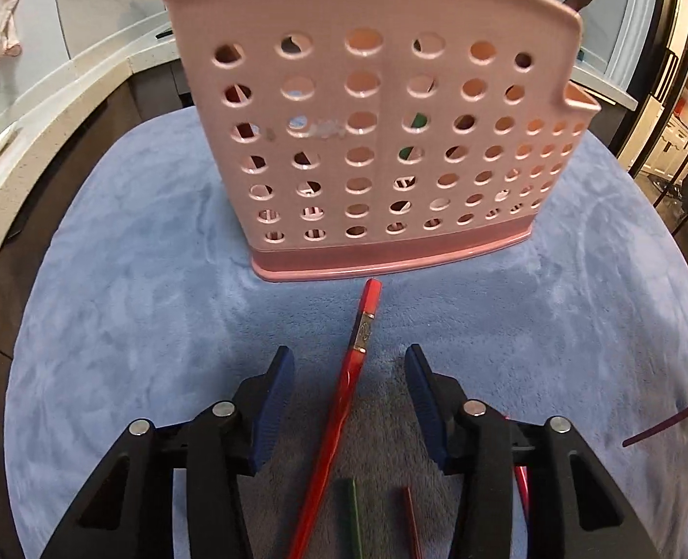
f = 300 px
For point <430, 189> versus point <417, 295>, the deeper object is point <417, 295>.
Point <358, 345> and point <476, 88> differ in depth, and the closer of them is point <476, 88>.
The picture puts point <403, 287> at a depth of 157 millimetres.
From the lens, point <558, 148> is about 109 millimetres away.
The Euclidean distance from point <430, 189> to point <558, 148> measures 76 millimetres.
The picture puts point <541, 380> at a depth of 126 millimetres.
